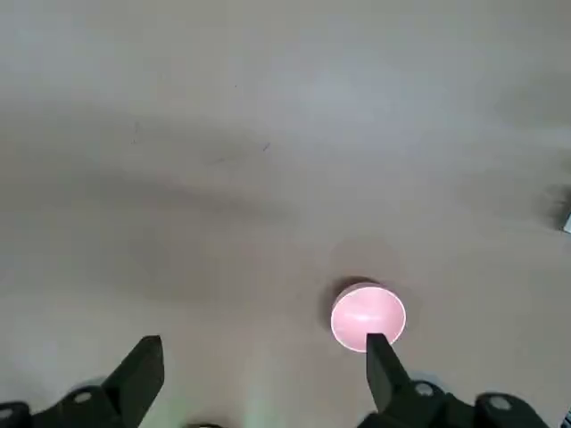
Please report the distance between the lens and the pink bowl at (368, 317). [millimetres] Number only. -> 587
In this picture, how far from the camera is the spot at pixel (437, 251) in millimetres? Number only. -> 575
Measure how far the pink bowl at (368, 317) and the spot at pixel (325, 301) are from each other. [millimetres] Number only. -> 78
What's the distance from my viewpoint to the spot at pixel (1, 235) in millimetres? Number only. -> 568
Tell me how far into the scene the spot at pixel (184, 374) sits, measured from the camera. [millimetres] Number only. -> 644
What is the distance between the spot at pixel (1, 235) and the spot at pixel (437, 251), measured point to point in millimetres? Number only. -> 725
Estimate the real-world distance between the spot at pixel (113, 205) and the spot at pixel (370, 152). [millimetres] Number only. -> 416
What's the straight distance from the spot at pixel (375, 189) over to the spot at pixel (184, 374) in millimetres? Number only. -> 484
